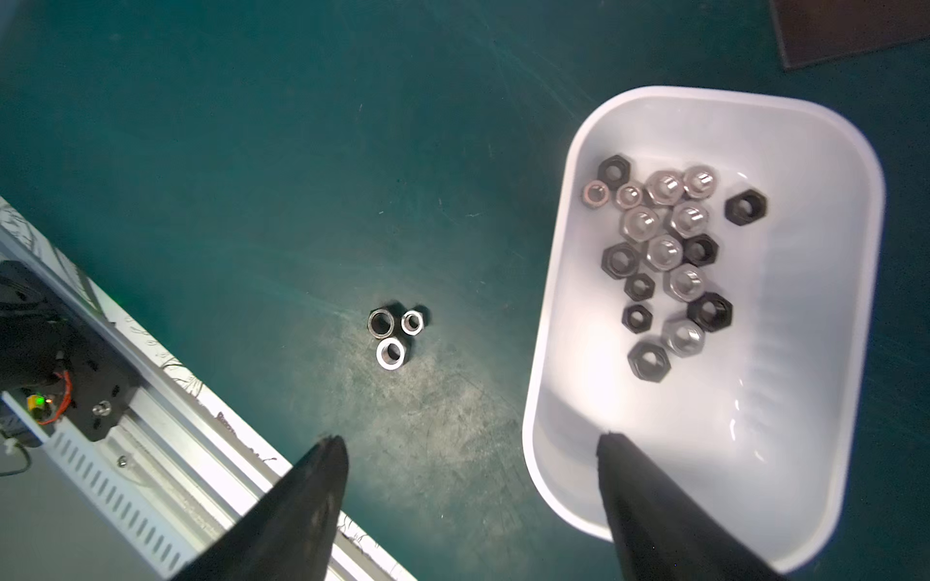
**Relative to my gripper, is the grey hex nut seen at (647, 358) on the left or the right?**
Right.

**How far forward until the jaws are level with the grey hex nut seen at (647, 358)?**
13.3 centimetres.

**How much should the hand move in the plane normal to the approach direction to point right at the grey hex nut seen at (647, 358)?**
Right by 13.6 centimetres; down by 6.8 centimetres.

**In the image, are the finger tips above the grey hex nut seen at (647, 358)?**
No.

